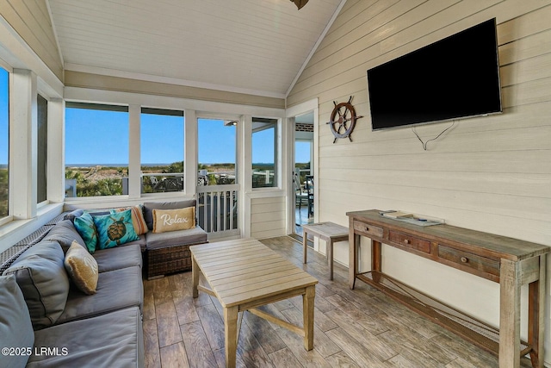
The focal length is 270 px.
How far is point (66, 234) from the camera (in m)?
2.309
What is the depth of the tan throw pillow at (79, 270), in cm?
187.2
